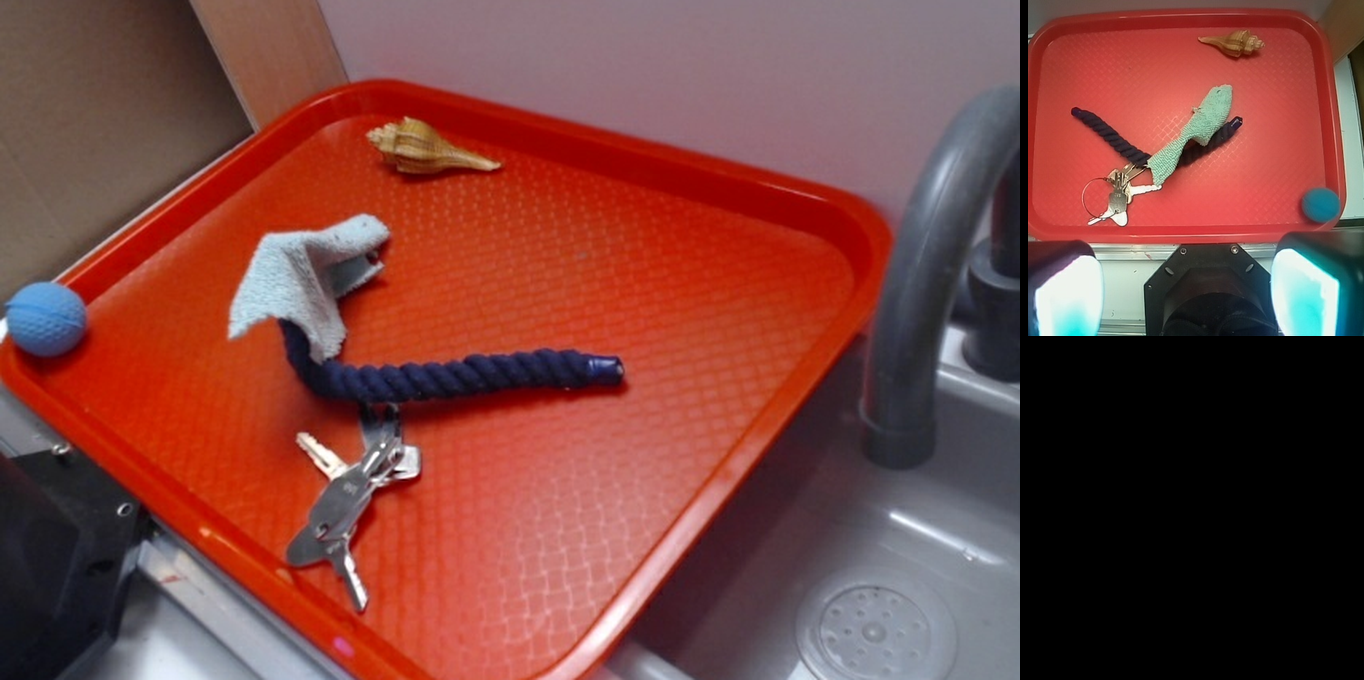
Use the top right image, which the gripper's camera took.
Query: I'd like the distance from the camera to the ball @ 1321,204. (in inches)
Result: Roughly 10.6in
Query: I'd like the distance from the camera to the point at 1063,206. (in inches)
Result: Roughly 10.8in
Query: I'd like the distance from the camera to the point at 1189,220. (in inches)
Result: Roughly 11.1in
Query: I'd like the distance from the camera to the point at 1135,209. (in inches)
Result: Roughly 11.0in
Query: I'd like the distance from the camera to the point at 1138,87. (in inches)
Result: Roughly 11.8in
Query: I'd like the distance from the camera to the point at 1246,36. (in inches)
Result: Roughly 11.7in
